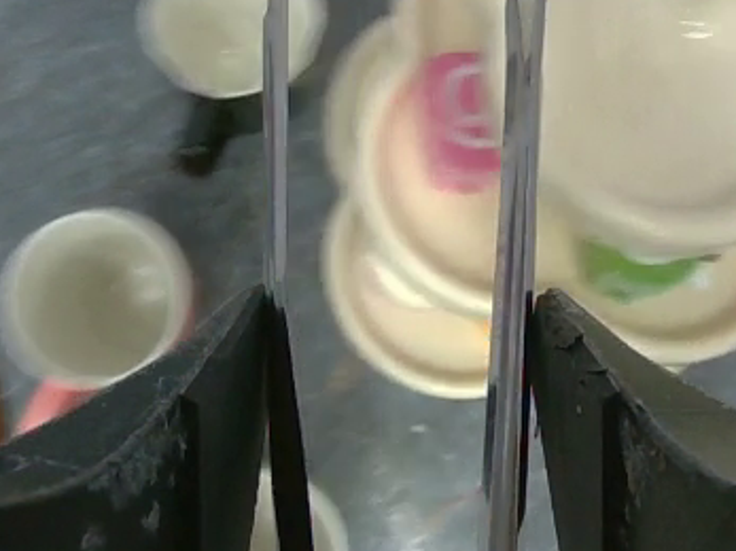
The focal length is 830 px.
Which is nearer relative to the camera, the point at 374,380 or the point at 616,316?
the point at 616,316

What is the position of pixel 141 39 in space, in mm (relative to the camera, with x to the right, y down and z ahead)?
(-143, -149, 521)

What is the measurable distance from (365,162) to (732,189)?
6.47 inches

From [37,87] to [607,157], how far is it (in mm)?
384

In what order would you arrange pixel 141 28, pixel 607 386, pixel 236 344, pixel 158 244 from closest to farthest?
pixel 607 386, pixel 236 344, pixel 158 244, pixel 141 28

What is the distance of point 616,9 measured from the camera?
0.925ft

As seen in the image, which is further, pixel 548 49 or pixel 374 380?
pixel 374 380

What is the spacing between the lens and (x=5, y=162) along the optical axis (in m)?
0.504

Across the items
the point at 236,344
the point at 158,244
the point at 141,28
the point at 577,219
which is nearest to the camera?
the point at 236,344

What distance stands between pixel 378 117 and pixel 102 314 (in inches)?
8.42

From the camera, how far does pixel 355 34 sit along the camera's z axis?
0.533m

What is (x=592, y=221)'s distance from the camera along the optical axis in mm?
257

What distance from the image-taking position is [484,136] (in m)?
0.353

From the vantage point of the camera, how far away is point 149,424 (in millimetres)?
89

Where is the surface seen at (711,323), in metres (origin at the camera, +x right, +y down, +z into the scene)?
(0.158, 0.022, 0.377)

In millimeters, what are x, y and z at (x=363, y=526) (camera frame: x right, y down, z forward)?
(-2, 145, 496)

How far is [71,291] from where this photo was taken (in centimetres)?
45.3

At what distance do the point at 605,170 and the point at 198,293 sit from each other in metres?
0.305

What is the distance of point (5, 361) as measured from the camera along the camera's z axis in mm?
490

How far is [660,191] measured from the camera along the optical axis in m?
0.260

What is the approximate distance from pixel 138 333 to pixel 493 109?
0.257 m

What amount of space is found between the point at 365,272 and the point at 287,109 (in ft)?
0.384

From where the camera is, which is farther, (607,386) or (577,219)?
(577,219)
